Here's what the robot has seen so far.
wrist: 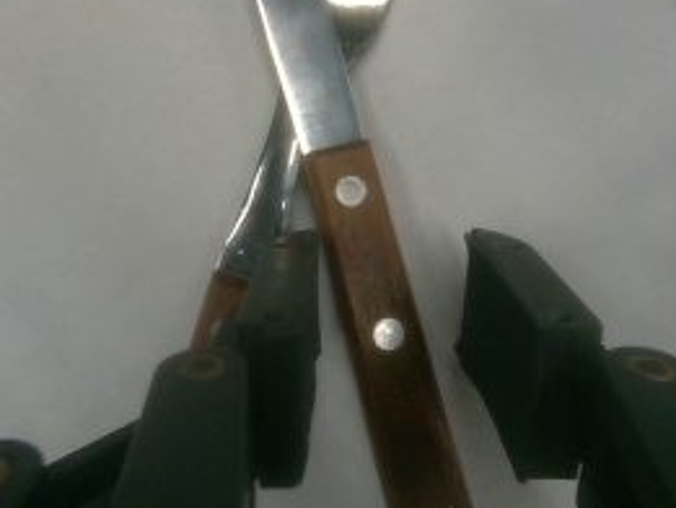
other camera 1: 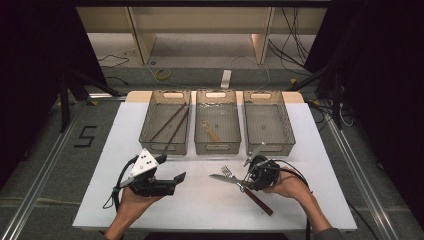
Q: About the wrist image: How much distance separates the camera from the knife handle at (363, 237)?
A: Approximately 9.9 centimetres.
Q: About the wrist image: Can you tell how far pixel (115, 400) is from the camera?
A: Approximately 12.1 centimetres.
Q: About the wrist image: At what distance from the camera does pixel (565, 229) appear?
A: Approximately 11.6 centimetres.
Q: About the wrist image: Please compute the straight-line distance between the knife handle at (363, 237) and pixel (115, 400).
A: Approximately 6.6 centimetres.
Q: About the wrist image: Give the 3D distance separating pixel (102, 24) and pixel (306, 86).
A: Approximately 4.7 centimetres.
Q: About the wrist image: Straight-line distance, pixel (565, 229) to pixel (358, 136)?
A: Approximately 4.7 centimetres.
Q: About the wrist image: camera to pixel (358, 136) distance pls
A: Approximately 11.5 centimetres.
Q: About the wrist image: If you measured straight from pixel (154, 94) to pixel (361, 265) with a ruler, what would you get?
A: Approximately 6.0 centimetres.
